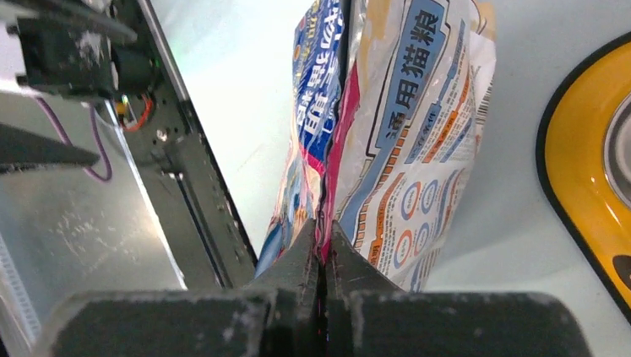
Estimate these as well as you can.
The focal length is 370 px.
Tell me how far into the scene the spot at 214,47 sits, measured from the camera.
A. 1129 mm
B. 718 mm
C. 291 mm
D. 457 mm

D

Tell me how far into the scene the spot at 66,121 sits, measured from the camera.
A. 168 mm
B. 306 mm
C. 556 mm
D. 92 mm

C

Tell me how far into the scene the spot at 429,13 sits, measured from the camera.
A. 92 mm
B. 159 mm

B

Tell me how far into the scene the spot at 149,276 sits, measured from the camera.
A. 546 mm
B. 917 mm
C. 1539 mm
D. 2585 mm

A

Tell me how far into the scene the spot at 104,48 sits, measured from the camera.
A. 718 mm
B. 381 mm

B

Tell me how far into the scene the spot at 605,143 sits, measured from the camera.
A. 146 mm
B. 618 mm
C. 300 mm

C

